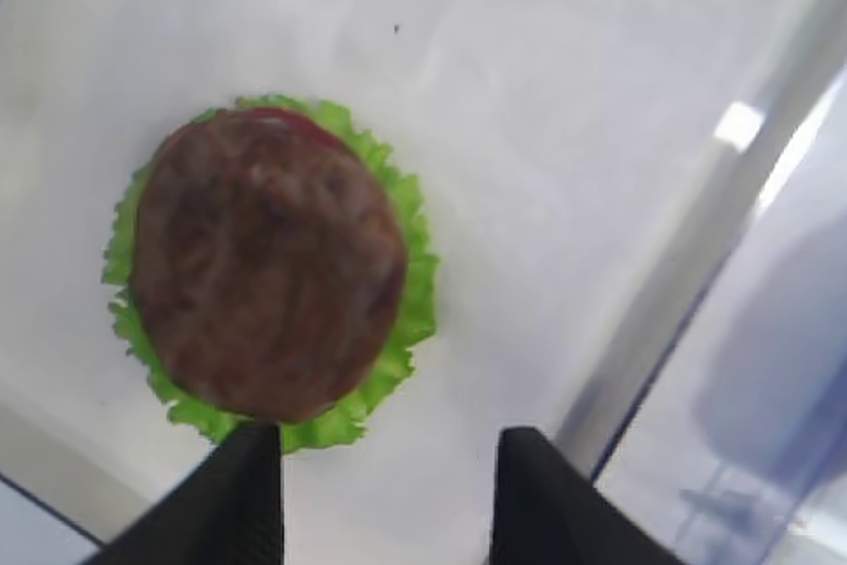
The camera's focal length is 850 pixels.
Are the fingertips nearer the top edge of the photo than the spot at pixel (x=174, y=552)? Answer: Yep.
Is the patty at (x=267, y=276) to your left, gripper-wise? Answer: Yep
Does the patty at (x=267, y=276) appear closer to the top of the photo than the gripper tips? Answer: Yep.
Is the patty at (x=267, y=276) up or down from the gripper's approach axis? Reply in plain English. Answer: In gripper coordinates, pointing straight at the patty at (x=267, y=276) requires the gripper to move down.
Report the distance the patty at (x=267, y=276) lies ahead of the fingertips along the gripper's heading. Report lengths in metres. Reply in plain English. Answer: Along the tool axis, the patty at (x=267, y=276) sits beyond the tool tip by 0.147 metres.
